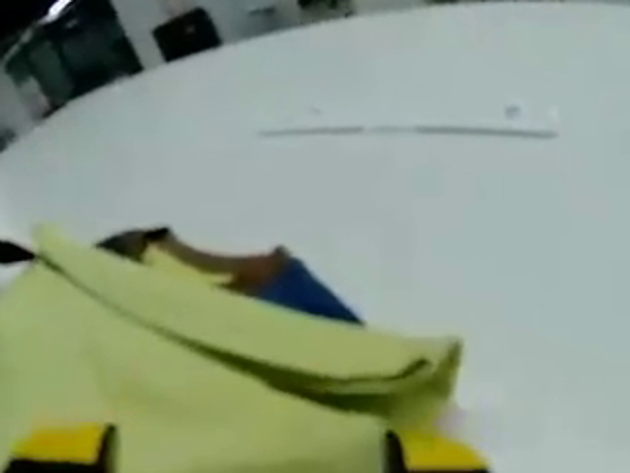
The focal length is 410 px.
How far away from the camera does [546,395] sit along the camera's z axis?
137 millimetres

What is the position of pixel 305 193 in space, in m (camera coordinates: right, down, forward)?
(-0.007, -0.032, 0.307)

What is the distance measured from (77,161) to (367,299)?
24.41 inches

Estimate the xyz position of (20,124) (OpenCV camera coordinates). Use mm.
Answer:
(-3787, -1507, 4234)

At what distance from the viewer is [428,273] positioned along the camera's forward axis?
20.9 centimetres

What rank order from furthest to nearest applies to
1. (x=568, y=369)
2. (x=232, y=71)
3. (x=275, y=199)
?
(x=232, y=71) → (x=275, y=199) → (x=568, y=369)

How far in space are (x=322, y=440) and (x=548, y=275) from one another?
133mm

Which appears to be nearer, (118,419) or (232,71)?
(118,419)

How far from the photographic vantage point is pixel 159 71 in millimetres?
1159

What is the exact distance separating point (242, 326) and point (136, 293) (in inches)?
3.40

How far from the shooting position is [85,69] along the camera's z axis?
4180mm

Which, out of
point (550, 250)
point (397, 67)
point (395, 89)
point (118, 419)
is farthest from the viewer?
point (397, 67)

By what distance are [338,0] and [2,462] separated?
2789 millimetres

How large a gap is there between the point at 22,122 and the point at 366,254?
573.0cm

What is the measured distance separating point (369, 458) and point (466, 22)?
694mm

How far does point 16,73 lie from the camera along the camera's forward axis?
405.5 centimetres

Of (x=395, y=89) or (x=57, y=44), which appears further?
(x=57, y=44)

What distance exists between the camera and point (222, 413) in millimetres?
161

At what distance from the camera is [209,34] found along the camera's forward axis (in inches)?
95.47

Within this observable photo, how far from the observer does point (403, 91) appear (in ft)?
1.371

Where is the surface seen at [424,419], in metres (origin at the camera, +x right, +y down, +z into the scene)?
(0.045, 0.070, 0.146)

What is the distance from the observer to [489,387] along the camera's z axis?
0.488ft

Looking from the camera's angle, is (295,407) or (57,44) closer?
(295,407)
